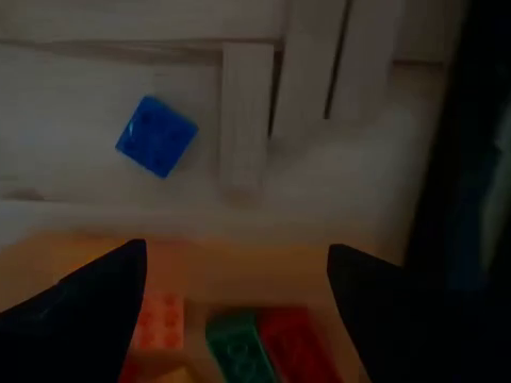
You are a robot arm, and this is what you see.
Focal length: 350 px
How do I get my jaws over to the small blue brick at (154,135)? Need all three directions. Answer in a sentence.
=> The small blue brick at (154,135) is 3.8 centimeters left, 2.1 centimeters up and 8.1 centimeters forward.
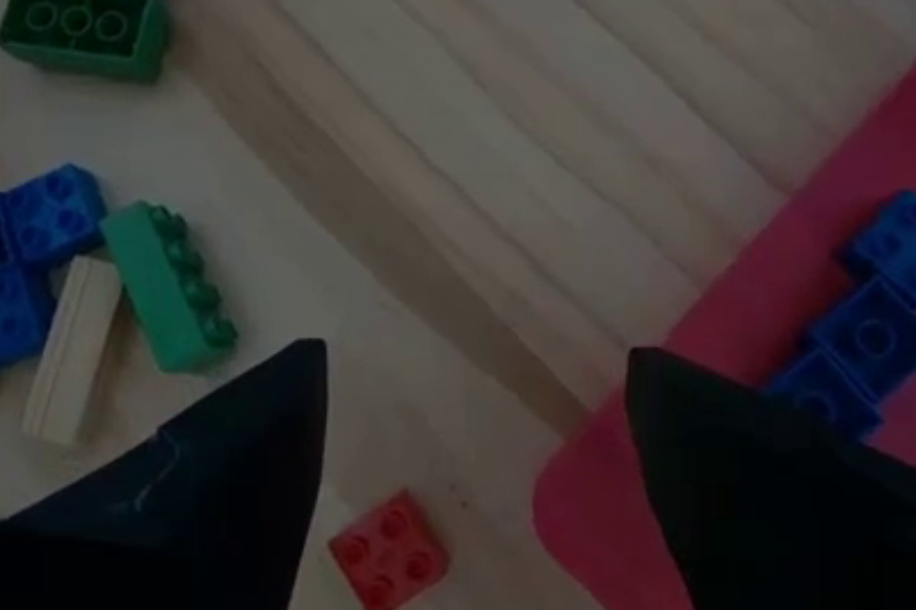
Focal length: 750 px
How do I get my jaws over to the small red brick? Need all three directions. Answer in a sentence.
=> The small red brick is 2.2 centimeters left, 14.0 centimeters down and 11.2 centimeters forward.
